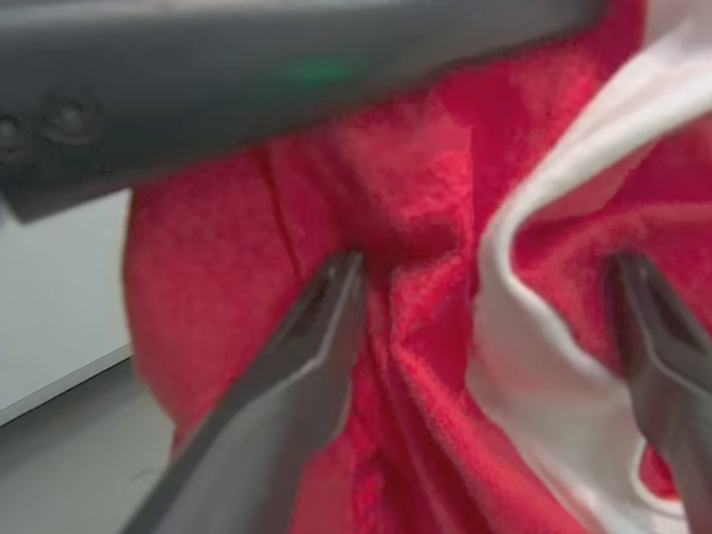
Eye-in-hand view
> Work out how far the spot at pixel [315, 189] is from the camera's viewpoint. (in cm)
approx. 10.5 centimeters
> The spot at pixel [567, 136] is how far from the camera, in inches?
approx. 3.3 inches
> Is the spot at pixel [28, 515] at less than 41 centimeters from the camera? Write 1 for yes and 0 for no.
0
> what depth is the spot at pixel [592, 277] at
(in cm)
approx. 9.7 centimeters
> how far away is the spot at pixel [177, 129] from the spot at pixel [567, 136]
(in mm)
approx. 52 millimeters
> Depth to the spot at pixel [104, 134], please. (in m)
approx. 0.077 meters
